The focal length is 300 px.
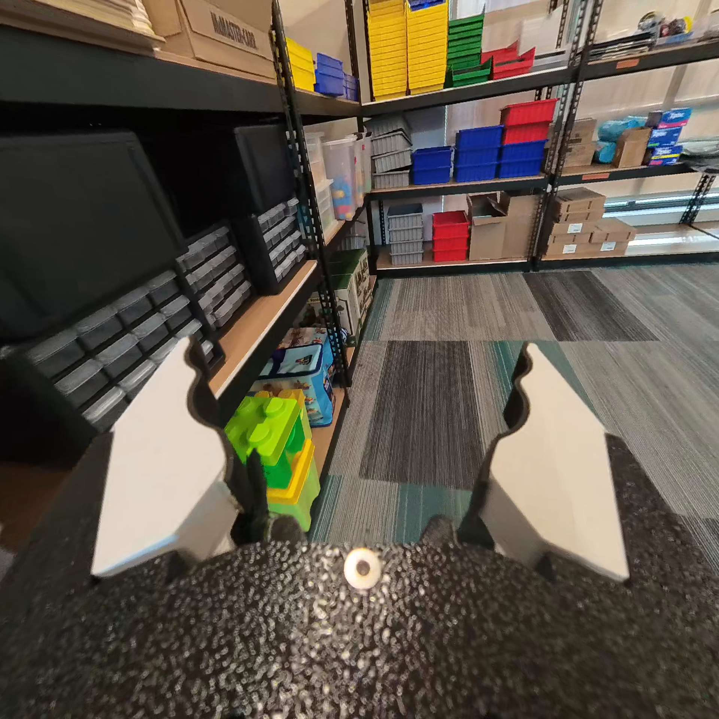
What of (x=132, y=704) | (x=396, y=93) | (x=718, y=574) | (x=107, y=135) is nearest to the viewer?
(x=132, y=704)

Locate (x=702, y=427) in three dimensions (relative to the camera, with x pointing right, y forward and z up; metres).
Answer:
(1.274, 1.121, -0.253)

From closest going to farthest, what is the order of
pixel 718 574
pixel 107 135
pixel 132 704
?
pixel 132 704 → pixel 107 135 → pixel 718 574

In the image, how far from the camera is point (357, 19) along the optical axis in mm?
2096

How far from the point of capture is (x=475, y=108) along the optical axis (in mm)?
2301

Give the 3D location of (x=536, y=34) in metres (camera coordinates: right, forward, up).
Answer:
(1.059, 1.805, 1.944)

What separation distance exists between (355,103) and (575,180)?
145.1 cm

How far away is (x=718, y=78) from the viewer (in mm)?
2011

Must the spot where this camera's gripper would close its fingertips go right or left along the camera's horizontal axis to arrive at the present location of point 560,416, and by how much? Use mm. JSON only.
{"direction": "right", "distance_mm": 56}

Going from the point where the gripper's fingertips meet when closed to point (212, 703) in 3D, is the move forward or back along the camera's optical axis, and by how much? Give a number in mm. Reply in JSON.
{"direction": "back", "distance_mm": 115}

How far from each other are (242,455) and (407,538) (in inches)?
23.96

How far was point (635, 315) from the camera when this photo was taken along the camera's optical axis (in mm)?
1720

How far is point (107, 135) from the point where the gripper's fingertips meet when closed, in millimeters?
446

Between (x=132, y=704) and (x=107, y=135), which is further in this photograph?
(x=107, y=135)

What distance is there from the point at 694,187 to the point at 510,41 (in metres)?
1.847

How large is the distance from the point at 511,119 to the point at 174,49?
6.810ft

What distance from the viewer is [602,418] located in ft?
3.943

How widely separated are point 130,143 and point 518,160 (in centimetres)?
232.2

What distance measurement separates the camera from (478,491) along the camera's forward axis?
7.4 centimetres

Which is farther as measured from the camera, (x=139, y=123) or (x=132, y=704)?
(x=139, y=123)

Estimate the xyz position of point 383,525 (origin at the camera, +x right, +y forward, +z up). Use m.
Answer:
(0.078, 0.985, -0.542)

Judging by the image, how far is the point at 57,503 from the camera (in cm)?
6.3

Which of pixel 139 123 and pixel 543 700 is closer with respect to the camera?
pixel 543 700

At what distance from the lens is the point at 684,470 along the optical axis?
3.295ft

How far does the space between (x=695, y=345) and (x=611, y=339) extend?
1.114 feet

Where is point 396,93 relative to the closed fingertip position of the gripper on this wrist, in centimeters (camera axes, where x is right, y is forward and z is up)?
(22.5, 168.7, 160.9)

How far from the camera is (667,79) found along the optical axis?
2071mm
